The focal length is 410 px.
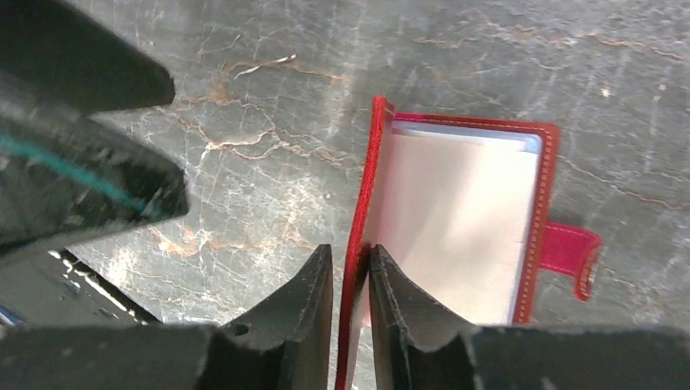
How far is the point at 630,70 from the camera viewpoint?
165 mm

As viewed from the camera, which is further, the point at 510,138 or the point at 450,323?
the point at 510,138

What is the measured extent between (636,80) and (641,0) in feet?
0.101

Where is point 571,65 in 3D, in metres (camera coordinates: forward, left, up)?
(0.170, -0.095, 0.054)

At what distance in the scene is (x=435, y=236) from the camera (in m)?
0.183

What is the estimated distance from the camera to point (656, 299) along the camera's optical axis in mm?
170

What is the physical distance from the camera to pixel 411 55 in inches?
7.40

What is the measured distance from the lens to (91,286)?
10.01 inches

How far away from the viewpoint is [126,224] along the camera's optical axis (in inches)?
3.49

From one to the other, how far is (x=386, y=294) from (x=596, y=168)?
12.8 centimetres

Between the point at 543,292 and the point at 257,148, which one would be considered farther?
the point at 257,148

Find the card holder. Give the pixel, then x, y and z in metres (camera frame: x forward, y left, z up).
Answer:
(457, 214), at (0.179, -0.050, -0.009)

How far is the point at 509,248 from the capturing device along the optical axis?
0.173 m

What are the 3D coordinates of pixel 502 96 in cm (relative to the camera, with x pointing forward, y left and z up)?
(17.9, -6.9, 4.3)

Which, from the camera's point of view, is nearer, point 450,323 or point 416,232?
point 450,323

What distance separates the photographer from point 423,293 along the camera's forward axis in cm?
9.6

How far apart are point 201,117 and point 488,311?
173 mm

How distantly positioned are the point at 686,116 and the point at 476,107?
81mm
